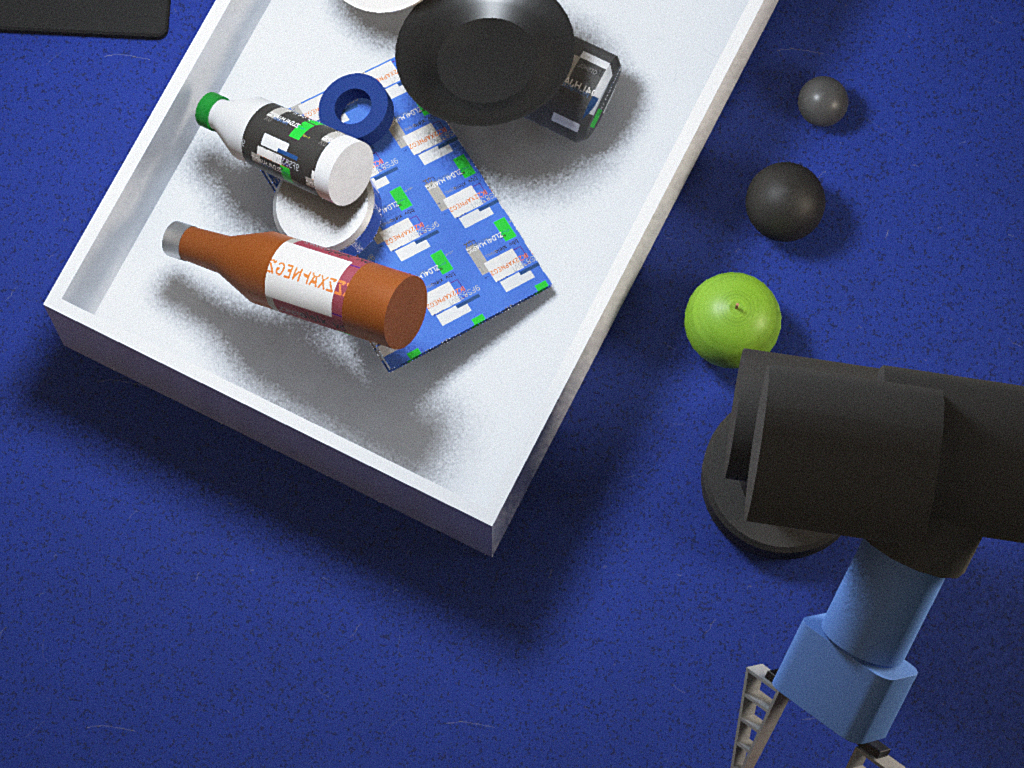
- The point at <479, 453> — depth?
- 245 cm
- Could you estimate how far the plate at <484, 58> is from the camera?
- 244 cm
- what depth is the point at <501, 117> at
- 240 cm
